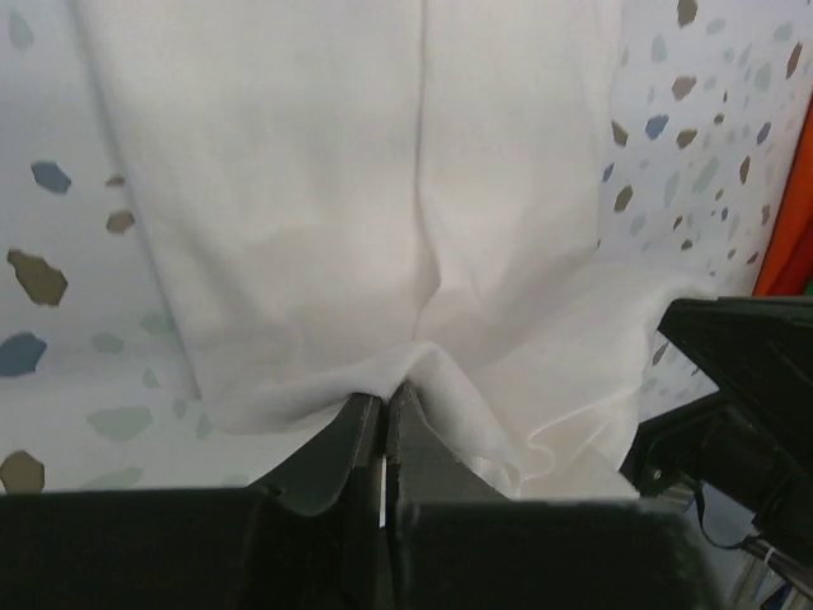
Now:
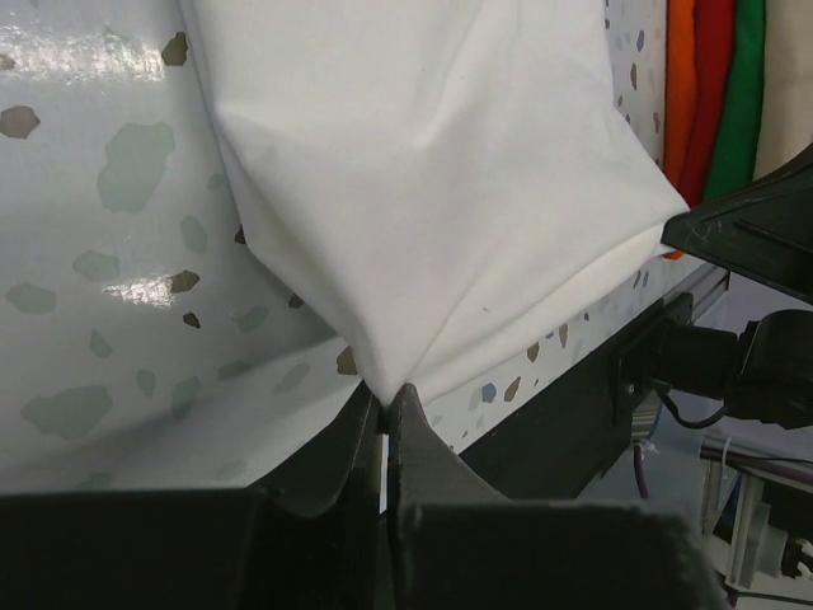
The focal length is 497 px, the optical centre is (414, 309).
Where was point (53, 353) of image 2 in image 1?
[116, 382]
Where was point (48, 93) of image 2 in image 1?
[145, 201]
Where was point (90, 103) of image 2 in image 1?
[174, 207]
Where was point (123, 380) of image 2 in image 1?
[163, 405]
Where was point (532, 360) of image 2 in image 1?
hidden
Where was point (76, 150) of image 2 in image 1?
[157, 241]
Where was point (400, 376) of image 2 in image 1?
moved
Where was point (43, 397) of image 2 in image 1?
[104, 410]
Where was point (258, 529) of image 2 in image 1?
on the gripper
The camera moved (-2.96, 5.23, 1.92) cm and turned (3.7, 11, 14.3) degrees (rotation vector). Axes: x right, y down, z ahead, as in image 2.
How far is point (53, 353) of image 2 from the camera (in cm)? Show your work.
Same point in image 1: (116, 382)
Lens distortion: small
Corrected for the turn = (116, 382) rotated by (-3.7, -11, -14.3) degrees = (-1, 525)
Parallax in y = 525 - 353 = 172 px
Pixels from centre = 525 - 309 = 216 px
Depth = (focal length · move down - pixels from centre · move ahead) / parallax = (497 · 5.23 - 216 · 1.92) / 172 = (2599.31 - 414.72) / 172 = 2184.59 / 172 = 12.7 cm
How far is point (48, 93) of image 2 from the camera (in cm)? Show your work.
Same point in image 1: (145, 201)
Lens distortion: small
Corrected for the turn = (145, 201) rotated by (-3.7, -11, -14.3) degrees = (-9, 313)
Parallax in y = 313 - 93 = 220 px
Pixels from centre = 313 - 309 = 4 px
Depth = (focal length · move down - pixels from centre · move ahead) / parallax = (497 · 5.23 - 4 · 1.92) / 220 = (2599.31 - 7.68) / 220 = 2591.63 / 220 = 11.8 cm
